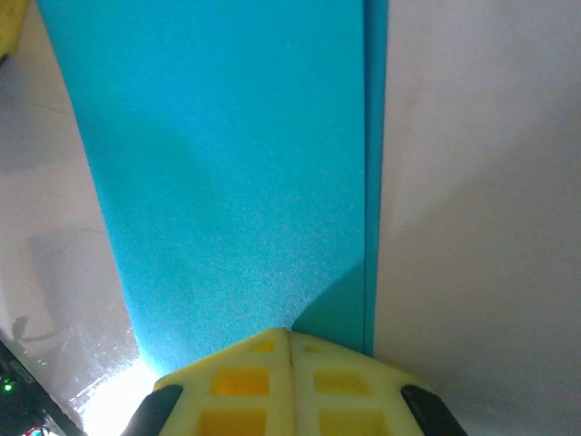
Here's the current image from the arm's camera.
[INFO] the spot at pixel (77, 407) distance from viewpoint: 27 cm.
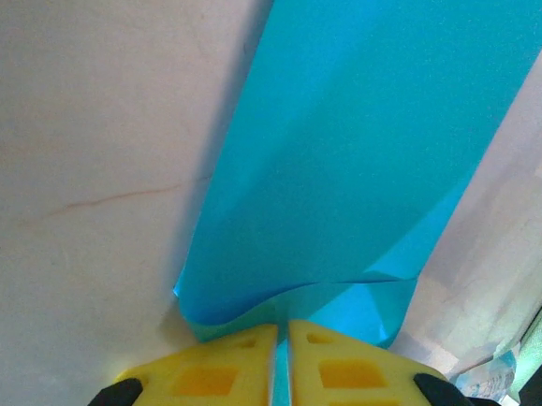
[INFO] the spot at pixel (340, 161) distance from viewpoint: 8 cm.
